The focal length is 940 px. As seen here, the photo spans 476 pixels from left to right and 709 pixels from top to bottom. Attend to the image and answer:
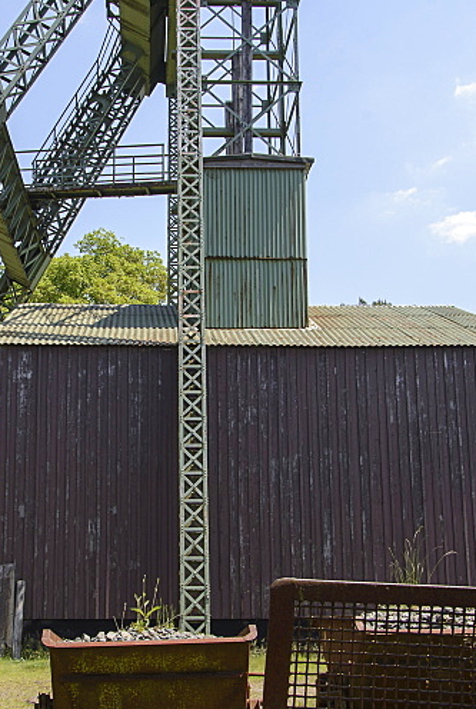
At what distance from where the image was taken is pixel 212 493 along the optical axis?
20009mm

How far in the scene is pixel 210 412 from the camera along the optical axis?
67.0 ft

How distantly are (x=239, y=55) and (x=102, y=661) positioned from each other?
64.1 feet

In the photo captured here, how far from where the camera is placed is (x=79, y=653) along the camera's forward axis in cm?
697

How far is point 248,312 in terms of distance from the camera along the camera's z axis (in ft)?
72.2

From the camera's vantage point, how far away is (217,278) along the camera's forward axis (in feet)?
72.4

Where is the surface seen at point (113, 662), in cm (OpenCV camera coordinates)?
(-93, 231, 703)

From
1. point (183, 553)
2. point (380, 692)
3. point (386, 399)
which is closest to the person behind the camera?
point (380, 692)

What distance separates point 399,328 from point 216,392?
5213mm

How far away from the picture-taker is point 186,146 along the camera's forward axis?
63.3 ft

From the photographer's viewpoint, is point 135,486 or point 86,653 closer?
point 86,653

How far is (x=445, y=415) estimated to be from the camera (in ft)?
69.0

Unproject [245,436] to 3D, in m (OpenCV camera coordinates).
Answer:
(0.14, 1.77, 20.42)

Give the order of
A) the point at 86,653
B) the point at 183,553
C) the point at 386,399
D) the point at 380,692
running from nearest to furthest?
the point at 380,692 < the point at 86,653 < the point at 183,553 < the point at 386,399

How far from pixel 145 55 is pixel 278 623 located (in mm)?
21920

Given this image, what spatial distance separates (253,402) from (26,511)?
5377 millimetres

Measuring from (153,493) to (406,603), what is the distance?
615 inches

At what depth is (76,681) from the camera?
6987mm

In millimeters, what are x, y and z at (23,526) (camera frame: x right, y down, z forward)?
(-4459, 3584, 19349)

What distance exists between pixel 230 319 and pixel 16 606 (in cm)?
795

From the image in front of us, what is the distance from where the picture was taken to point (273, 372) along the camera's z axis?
20.8 meters
